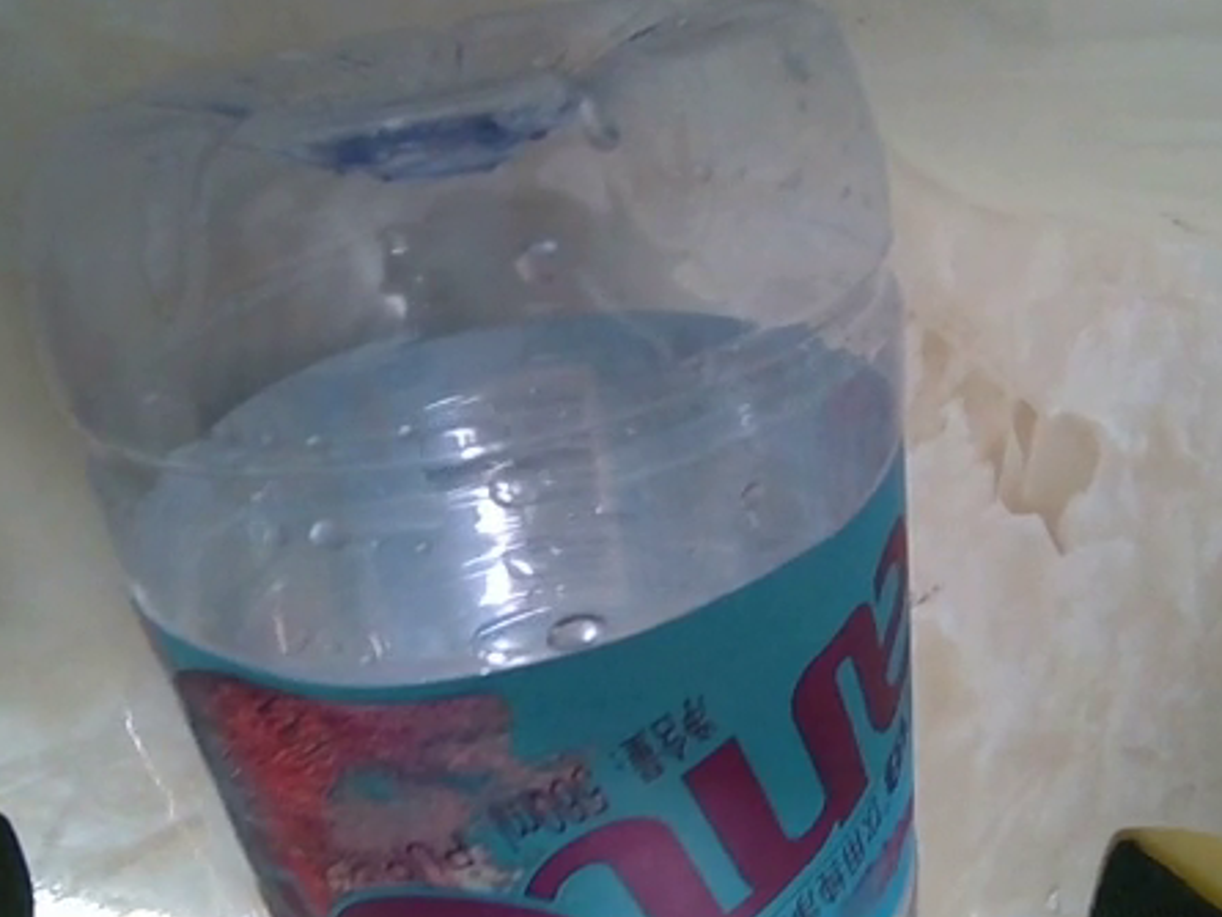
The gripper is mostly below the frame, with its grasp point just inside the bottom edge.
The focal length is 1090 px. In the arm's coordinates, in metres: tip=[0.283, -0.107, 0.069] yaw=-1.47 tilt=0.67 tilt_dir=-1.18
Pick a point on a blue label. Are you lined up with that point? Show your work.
Blue label: pixel (558, 882)
Spot straight below the gripper: (559, 872)
Gap right in the image ≈ -0.008 m
Gap up in the image ≈ 0.009 m
Image right, in the arm's axes = (cos(yaw), sin(yaw)) = (cos(-1.47), sin(-1.47)) = (0.101, -0.995)
Image up, in the arm's axes = (-sin(yaw), cos(yaw)) = (0.995, 0.101)
Move = gap right · image right + gap up · image up = -0.008 · (0.101, -0.995) + 0.009 · (0.995, 0.101) = (0.008, 0.009) m
New position = tip + move = (0.283, -0.107) + (0.008, 0.009) = (0.291, -0.098) m
Length of the move = √(0.008² + 0.009²) = 0.012 m
Lined up (within 0.02 m)? 0.012 < 0.02, so yes
